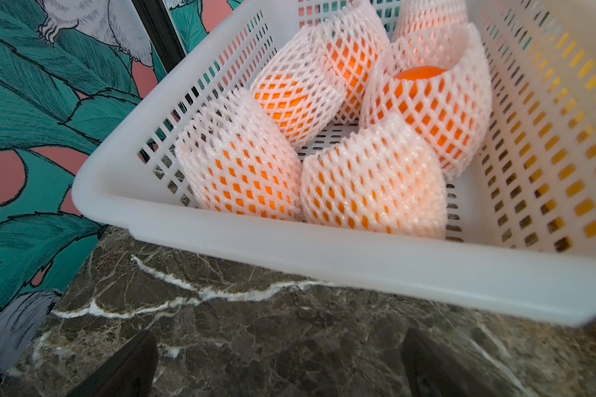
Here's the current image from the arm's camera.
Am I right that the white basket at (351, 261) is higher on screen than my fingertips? Yes.
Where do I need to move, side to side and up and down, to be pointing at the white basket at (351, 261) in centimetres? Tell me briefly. 2.1cm to the right and 4.0cm up.
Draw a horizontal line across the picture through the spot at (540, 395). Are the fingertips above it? Yes.
